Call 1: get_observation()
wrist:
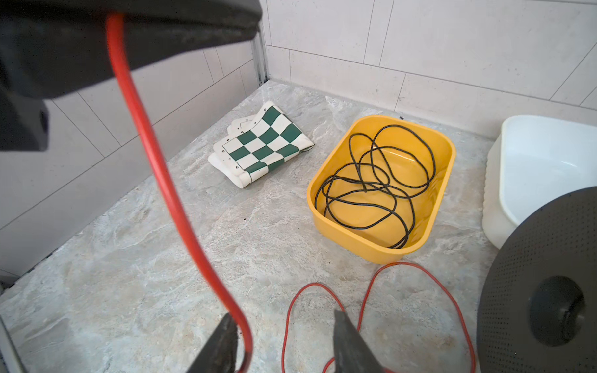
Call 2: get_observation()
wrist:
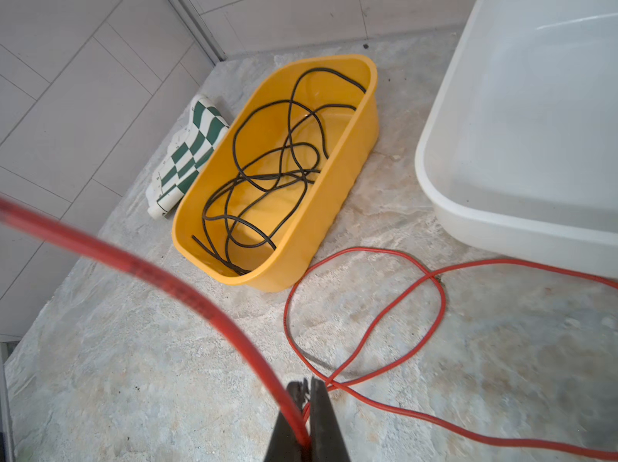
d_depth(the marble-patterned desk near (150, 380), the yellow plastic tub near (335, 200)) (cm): 3.8
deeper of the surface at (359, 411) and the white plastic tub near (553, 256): surface at (359, 411)
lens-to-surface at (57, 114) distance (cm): 49.0
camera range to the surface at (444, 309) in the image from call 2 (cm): 19.1
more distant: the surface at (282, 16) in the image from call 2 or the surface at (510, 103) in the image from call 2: surface at (282, 16) in the image from call 2
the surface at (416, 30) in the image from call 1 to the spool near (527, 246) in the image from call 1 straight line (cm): 40.0
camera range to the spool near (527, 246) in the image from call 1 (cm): 24.1
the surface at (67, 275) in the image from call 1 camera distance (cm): 32.4
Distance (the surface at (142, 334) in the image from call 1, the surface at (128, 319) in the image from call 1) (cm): 3.2
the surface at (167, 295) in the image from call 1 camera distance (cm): 30.2
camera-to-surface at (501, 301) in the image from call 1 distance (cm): 24.7
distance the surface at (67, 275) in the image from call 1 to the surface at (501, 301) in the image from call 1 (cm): 59.3
